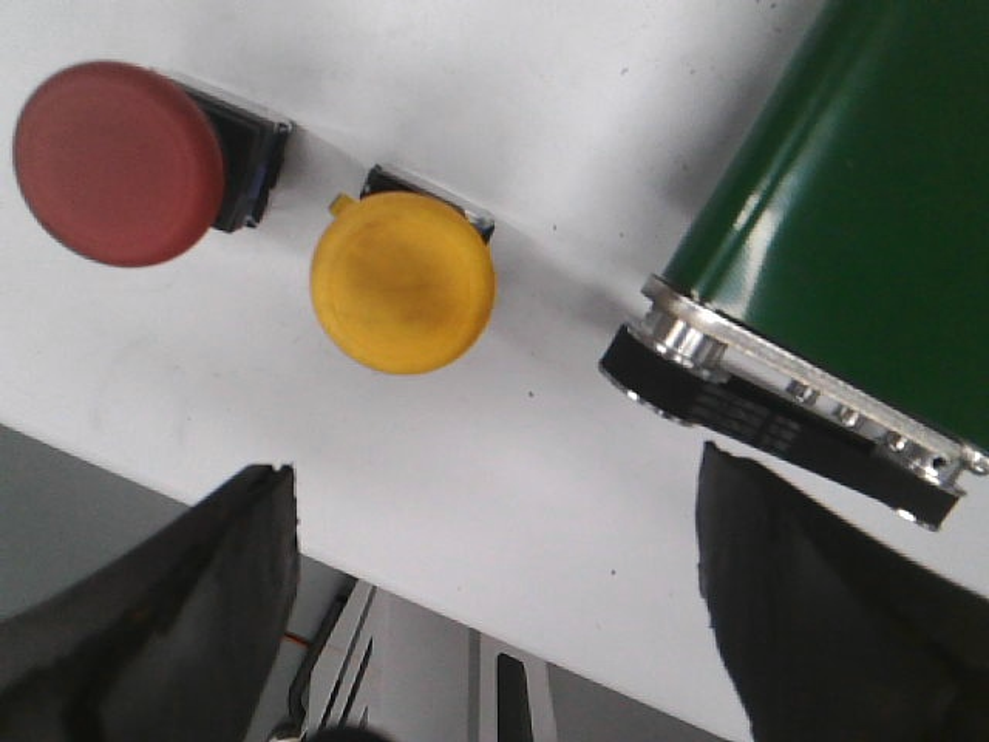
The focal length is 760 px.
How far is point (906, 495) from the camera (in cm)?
20.9
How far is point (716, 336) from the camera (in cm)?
16.8
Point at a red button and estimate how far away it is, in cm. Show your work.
Location: (118, 155)
Edge pixels: (14, 163), (223, 163)
Span in pixels = 223 − 14 = 209 px
Actual span ≈ 3.9 cm
Depth = focal length × actual span ÷ span in pixels = 760 × 3.9 ÷ 209 = 14.2 cm
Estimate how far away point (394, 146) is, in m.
0.221
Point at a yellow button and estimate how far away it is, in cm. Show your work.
Location: (404, 271)
Edge pixels: (314, 261), (491, 305)
Span in pixels = √((491 − 314)² + (305 − 261)²) = 182 px
Actual span ≈ 3.8 cm
Depth = focal length × actual span ÷ span in pixels = 760 × 3.8 ÷ 182 = 15.9 cm
